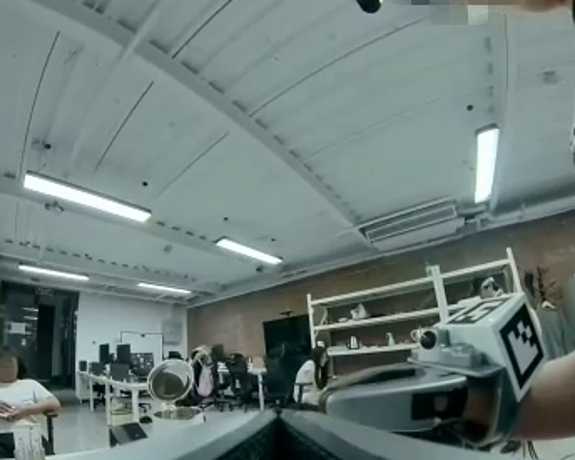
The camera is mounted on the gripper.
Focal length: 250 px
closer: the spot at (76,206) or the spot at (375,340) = The spot at (76,206)
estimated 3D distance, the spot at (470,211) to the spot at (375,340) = 238 centimetres
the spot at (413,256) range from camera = 387 centimetres
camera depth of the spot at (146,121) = 191 centimetres
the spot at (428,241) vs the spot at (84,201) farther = The spot at (428,241)
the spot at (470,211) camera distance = 326 centimetres
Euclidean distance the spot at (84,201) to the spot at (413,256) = 435 centimetres
